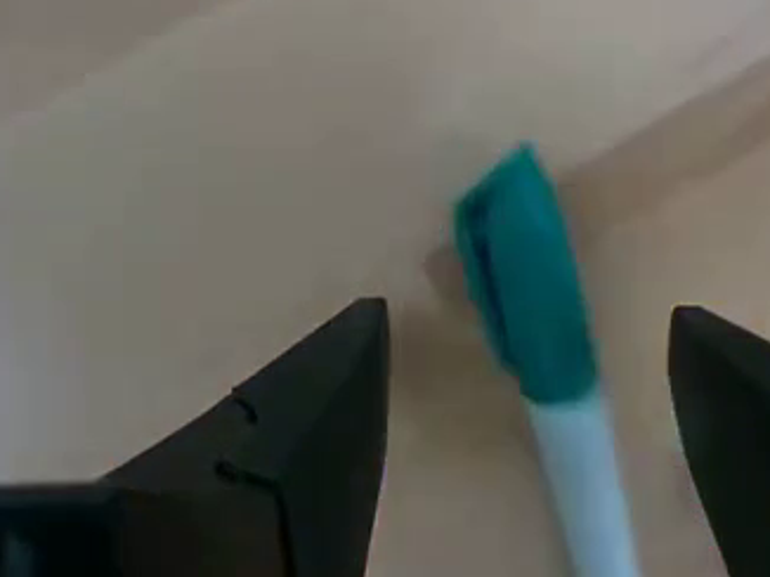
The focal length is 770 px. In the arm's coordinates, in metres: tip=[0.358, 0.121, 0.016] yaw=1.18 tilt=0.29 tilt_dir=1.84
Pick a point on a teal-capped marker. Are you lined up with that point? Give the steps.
Teal-capped marker: pixel (525, 313)
Going straight down, the gripper lands at: (540, 336)
Offset right in the image ≈ -0.003 m
Offset up in the image ≈ 0.004 m
Image right, in the arm's axes = (cos(yaw), sin(yaw)) = (cos(1.18), sin(1.18)) = (0.381, 0.925)
Image up, in the arm's axes = (-sin(yaw), cos(yaw)) = (-0.925, 0.381)
Move = offset right × image right + offset up × image up = -0.003 × (0.381, 0.925) + 0.004 × (-0.925, 0.381) = (-0.005, -0.001) m
Goal = tip + move = (0.358, 0.121) + (-0.005, -0.001) = (0.353, 0.120) m
Distance to move = √((-0.005)² + (-0.001)²) = 0.005 m
Lined up (within 0.02 m)? 0.005 < 0.02, so yes
